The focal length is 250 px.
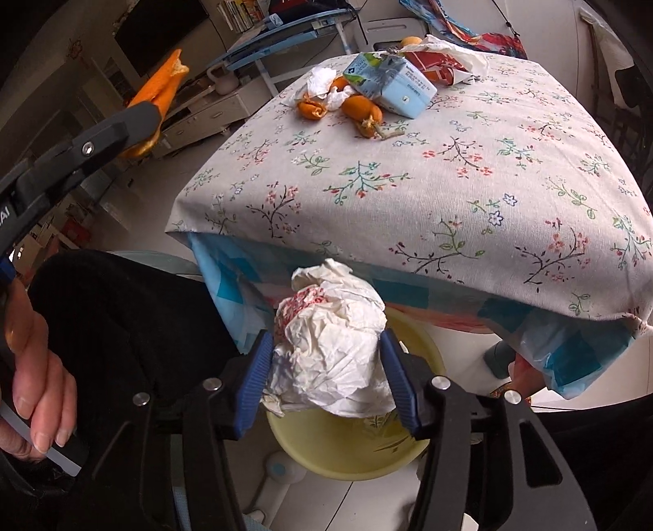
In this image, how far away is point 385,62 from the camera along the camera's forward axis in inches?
7.42

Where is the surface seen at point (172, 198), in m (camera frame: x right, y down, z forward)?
(-1.068, -0.523, 1.442)

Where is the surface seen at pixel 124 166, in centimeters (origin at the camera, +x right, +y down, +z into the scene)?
(-340.3, -181.9, 290.5)

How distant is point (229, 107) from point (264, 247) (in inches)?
63.45

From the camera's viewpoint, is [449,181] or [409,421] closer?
[409,421]

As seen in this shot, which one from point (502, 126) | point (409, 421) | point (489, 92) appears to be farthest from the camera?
point (489, 92)

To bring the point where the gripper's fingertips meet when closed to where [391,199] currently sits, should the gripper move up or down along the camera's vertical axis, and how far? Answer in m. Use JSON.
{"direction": "up", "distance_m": 0.081}

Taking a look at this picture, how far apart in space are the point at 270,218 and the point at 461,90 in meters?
0.267

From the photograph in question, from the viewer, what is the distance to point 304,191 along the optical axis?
172 mm

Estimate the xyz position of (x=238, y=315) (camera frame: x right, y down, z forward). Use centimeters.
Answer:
(-13.2, 6.1, 35.5)

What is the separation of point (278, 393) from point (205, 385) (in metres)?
0.046

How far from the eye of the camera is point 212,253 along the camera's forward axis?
31.0 centimetres

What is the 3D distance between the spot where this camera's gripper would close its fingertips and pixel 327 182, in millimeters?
108

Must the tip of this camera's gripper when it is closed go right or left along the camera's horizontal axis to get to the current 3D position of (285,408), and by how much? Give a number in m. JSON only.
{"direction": "left", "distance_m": 0.021}

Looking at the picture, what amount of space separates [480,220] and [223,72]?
5.879 ft

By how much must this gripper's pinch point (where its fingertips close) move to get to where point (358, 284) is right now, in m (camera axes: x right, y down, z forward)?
(0.015, -0.031, 0.001)

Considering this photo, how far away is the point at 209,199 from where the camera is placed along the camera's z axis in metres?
0.225

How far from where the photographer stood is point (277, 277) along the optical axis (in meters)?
0.321

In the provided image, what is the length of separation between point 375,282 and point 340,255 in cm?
6.4

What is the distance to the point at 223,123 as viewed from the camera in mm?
1467

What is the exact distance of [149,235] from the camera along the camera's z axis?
1.346 metres

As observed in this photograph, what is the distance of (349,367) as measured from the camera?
0.102 m

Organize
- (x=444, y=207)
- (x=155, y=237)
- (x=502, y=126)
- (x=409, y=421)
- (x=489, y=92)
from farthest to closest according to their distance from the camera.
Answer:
1. (x=155, y=237)
2. (x=489, y=92)
3. (x=502, y=126)
4. (x=444, y=207)
5. (x=409, y=421)

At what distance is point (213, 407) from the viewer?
65 millimetres

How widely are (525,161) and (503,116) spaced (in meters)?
0.080

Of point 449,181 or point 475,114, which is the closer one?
point 449,181

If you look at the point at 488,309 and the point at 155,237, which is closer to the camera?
the point at 488,309
